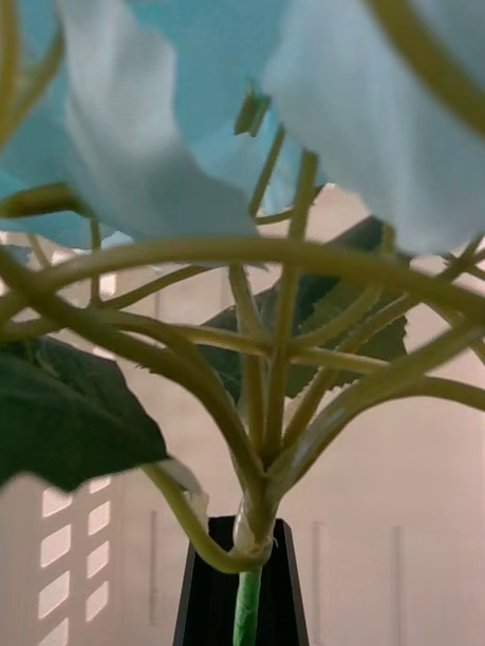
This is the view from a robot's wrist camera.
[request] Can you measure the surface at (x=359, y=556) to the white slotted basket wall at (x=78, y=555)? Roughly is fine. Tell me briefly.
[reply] About 7 in, straight-line.
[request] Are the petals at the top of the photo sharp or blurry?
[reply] Soft and blurry
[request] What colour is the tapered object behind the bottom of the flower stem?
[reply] The tapered object behind the stem is black.
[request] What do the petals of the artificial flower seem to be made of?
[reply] Thin fabric
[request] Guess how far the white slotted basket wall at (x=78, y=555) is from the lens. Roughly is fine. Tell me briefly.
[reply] Around 9 in.
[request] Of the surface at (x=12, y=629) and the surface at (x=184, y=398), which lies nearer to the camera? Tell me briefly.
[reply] The surface at (x=12, y=629) is closer.
